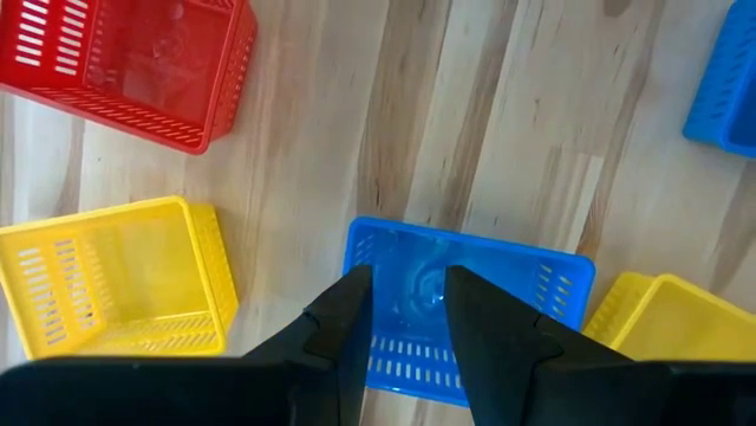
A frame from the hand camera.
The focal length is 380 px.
What two moves in the plane normal to the approach direction would put the TCP in line with the red basket at (x=132, y=63)? (in mm)
left 202 / up 67

Measured only along the gripper's pointing direction, how far away from the fingertips is the yellow basket at (x=116, y=272)? (in mm)
190

How far is the blue basket at (x=410, y=252) from the end of the gripper fingers? (in mm)
194

Work out how far left or right the yellow basket at (x=116, y=272) is from the claw. (in mm)
left 236

How far back from the lens is the red basket at (x=132, y=63)? (in mm)
292

